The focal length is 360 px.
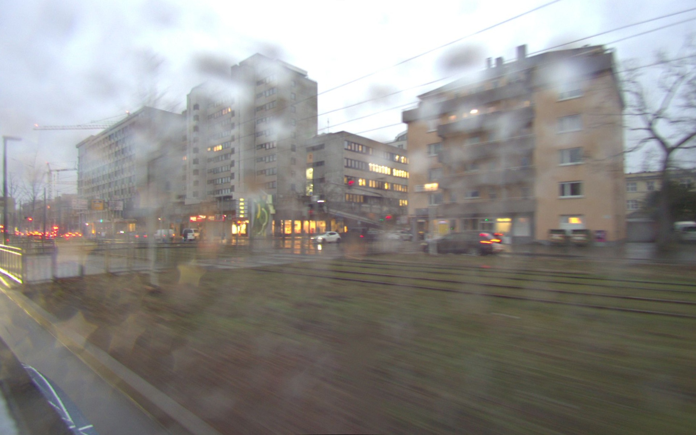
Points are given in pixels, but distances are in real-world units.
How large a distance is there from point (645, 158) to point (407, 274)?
87.6 feet

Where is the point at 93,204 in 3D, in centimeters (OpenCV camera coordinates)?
(-4603, -213, 6686)

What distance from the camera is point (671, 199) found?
2790cm

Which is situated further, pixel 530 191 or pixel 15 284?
pixel 530 191

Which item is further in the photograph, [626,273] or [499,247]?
[499,247]

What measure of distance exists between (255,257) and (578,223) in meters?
33.3

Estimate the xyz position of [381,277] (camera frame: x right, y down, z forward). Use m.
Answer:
(1.25, 1.91, 11.63)

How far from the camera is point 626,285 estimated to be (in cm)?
909

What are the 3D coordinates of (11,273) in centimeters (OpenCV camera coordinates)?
(-940, 158, 1028)

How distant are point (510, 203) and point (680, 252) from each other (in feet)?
40.1

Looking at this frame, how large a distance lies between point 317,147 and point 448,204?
44.3m

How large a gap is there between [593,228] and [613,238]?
5.00ft

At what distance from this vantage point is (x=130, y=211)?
70.7 m

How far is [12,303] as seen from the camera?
24.3ft

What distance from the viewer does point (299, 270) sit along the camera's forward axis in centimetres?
1411

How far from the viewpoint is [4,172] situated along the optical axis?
12.6 m

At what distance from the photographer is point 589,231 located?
1148 inches

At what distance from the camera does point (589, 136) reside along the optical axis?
29852mm

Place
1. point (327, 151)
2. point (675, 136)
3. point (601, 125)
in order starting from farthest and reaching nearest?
point (327, 151) > point (601, 125) > point (675, 136)

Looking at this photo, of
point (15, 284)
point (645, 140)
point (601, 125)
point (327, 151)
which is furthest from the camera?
point (327, 151)

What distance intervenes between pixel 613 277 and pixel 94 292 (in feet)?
45.4

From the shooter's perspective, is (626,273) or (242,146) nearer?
(626,273)

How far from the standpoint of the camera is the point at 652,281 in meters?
9.73
